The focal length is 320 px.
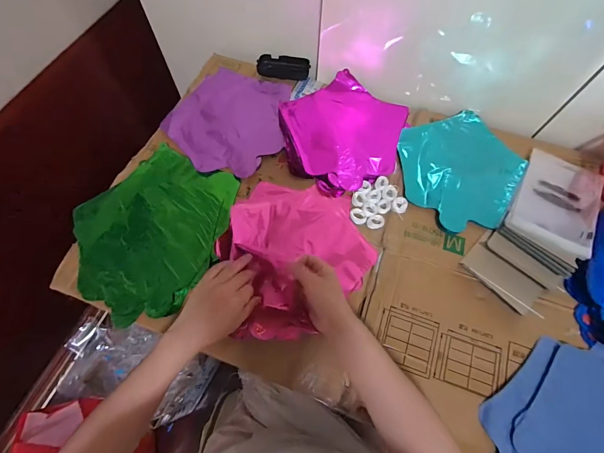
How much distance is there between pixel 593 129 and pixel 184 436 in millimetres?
1414

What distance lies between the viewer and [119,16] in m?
0.844

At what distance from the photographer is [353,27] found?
24.01 inches

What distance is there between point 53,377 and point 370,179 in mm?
1353

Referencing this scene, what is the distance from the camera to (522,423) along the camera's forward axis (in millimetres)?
432

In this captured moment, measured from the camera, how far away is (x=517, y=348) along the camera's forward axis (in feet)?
1.556

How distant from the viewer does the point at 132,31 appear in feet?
2.891

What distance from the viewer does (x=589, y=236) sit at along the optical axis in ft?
1.765

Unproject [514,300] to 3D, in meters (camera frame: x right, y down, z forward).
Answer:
(0.325, 0.114, 0.496)

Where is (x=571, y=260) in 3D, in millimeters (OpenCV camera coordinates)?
(425, 53, 514)

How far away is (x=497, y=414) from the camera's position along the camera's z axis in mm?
437

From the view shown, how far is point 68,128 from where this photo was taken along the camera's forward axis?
857 mm

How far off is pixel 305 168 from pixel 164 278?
11.84 inches

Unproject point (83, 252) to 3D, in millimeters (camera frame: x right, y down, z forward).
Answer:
(-361, 43, 513)

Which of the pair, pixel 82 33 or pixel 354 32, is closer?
pixel 354 32

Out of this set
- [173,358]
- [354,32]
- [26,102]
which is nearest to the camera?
[173,358]

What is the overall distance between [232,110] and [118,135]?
55.3 cm

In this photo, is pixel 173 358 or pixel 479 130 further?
pixel 479 130

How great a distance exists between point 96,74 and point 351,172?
2.598ft

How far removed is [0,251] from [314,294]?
931mm

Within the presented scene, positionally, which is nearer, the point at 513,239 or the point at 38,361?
the point at 513,239

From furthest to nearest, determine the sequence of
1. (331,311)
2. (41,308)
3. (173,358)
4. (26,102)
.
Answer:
(41,308) → (26,102) → (331,311) → (173,358)

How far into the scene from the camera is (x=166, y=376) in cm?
37.0
